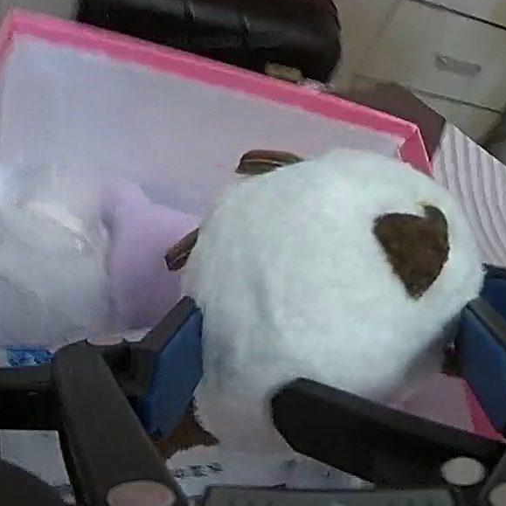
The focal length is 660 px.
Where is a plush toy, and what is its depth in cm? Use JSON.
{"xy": [337, 266], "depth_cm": 13.2}
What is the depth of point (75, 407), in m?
0.08
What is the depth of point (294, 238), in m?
0.13
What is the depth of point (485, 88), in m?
1.27
